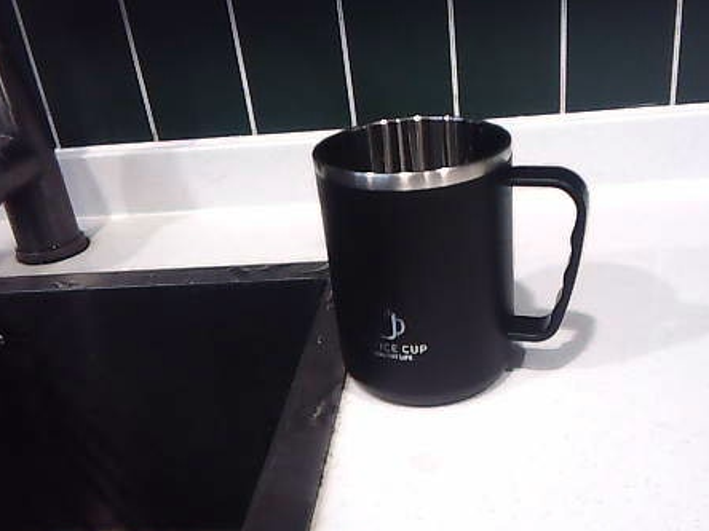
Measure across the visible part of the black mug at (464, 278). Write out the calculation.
Physical size: about 13.0 cm
Edge pixels: (442, 116), (481, 393)
Size in pixels = sqrt((481 - 442)^2 + (393 - 116)^2) = 280 px
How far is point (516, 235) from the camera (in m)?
0.48
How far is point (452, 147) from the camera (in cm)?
34.2
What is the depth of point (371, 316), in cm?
30.6
